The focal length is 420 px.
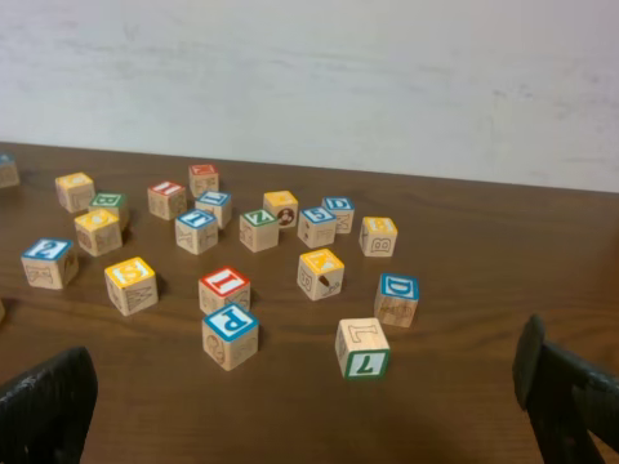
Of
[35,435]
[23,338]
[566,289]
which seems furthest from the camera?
[566,289]

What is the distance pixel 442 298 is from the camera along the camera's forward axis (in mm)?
394

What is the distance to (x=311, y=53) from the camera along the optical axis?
54.6 cm

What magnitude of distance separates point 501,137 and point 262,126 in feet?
1.145

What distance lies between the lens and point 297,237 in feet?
1.498

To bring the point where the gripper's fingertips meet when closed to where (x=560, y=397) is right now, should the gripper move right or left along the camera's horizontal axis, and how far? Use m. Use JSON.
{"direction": "right", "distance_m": 0.050}

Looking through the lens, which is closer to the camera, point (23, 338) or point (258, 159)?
point (23, 338)

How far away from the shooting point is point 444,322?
14.35 inches

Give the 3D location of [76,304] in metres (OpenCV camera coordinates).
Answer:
(-0.188, 0.059, 0.333)

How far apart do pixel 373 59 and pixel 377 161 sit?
0.476 feet

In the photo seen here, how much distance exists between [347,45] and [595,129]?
38.9 centimetres

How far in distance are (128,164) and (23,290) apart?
0.267 m

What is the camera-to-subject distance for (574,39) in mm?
552

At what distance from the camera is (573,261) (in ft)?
1.572

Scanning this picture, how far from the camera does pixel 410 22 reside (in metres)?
0.533

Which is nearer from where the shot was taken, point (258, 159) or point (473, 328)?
point (473, 328)

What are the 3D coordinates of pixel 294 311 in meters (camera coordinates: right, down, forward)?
(-0.013, 0.067, 0.356)

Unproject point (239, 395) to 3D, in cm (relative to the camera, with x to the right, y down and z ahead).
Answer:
(-4.7, 11.0, 28.1)

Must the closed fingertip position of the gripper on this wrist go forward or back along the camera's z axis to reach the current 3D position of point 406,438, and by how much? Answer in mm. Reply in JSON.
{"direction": "forward", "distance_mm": 172}

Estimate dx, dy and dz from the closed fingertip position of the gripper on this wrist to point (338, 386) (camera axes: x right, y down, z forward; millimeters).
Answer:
(22, 74, 201)

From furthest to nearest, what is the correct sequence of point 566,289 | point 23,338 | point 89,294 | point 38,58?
point 38,58 > point 566,289 > point 89,294 > point 23,338

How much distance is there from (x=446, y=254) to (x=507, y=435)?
0.702 feet

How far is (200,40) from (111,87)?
139 millimetres

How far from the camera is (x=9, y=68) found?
0.539m

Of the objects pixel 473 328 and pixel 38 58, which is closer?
pixel 473 328

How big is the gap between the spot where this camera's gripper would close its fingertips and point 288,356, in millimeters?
227

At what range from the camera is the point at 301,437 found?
0.853 ft
